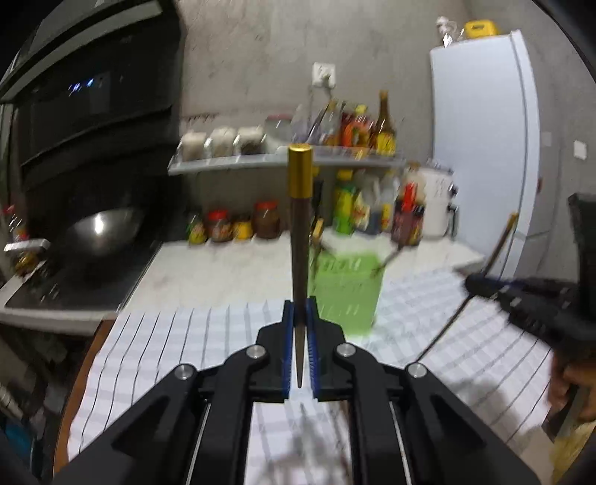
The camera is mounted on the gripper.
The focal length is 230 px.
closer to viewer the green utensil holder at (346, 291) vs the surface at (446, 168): The green utensil holder at (346, 291).
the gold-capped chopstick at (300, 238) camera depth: 8.1 centimetres.
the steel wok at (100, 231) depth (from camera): 59.6 centimetres.
